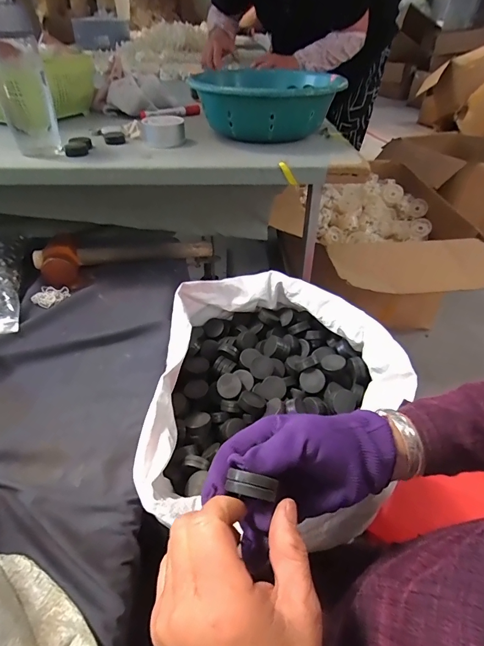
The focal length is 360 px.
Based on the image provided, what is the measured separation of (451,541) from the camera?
239 millimetres

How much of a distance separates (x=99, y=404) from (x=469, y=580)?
15.04 inches

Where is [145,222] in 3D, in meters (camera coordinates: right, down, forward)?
(-0.195, -0.203, 0.733)

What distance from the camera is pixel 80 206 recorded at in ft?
2.26

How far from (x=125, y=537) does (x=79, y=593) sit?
5.0 centimetres

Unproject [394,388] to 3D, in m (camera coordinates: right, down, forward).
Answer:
(0.180, 0.078, 0.430)

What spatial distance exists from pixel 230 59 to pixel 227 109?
814 mm

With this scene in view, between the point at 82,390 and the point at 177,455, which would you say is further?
the point at 82,390

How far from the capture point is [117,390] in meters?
0.45

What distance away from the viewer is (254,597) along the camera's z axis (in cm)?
17.7

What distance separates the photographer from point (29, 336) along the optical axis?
512 millimetres

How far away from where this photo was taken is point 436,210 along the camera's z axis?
4.112 feet

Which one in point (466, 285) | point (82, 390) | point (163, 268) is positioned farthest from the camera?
point (466, 285)

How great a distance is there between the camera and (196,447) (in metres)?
0.43

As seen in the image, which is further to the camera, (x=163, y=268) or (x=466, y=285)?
(x=466, y=285)

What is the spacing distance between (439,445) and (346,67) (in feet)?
4.60

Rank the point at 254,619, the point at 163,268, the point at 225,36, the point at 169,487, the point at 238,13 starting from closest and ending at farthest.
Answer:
1. the point at 254,619
2. the point at 169,487
3. the point at 163,268
4. the point at 225,36
5. the point at 238,13

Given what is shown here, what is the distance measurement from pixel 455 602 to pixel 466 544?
0.097 feet

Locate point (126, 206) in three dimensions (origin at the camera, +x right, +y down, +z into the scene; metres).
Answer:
(-0.226, -0.228, 0.707)

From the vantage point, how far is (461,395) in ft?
1.06

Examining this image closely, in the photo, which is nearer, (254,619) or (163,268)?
(254,619)

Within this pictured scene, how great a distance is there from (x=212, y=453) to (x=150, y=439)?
0.257 feet

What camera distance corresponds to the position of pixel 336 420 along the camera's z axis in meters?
0.29
